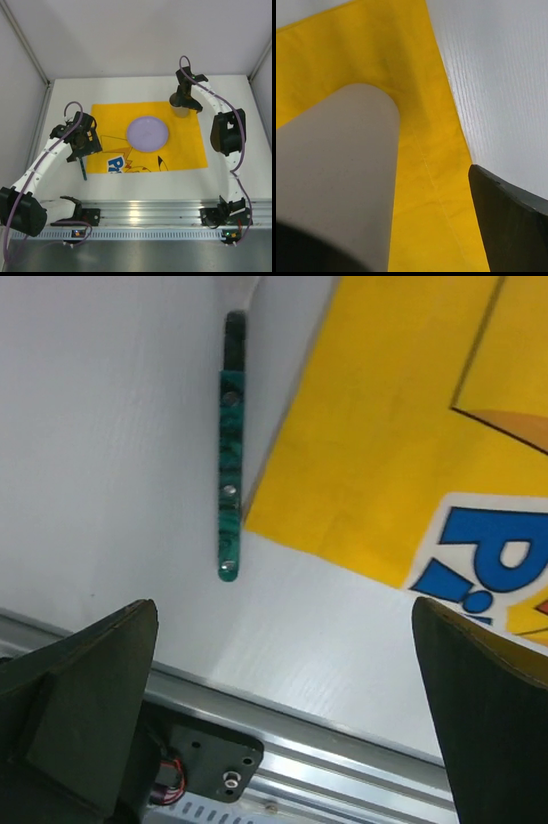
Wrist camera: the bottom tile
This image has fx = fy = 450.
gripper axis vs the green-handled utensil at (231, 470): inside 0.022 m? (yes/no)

no

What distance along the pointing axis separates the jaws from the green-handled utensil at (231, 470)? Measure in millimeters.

About 95 mm, forward only.

